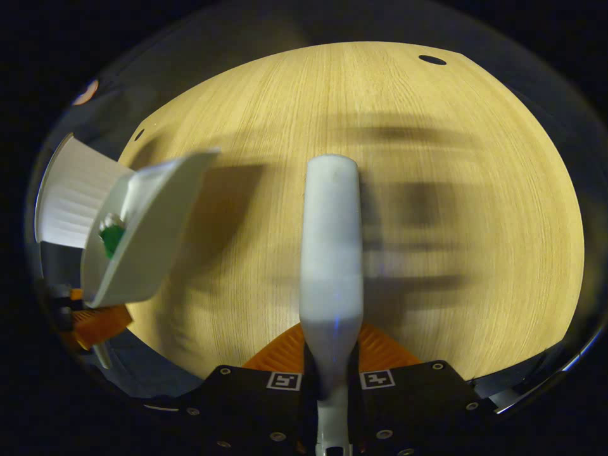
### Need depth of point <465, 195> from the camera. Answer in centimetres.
About 12.0 cm.

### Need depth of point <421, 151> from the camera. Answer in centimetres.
About 13.8 cm.

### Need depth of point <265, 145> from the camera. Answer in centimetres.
About 18.5 cm.

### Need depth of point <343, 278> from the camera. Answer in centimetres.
About 10.2 cm.

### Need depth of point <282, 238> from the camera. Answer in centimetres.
About 16.0 cm.

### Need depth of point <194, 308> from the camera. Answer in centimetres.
About 17.7 cm.

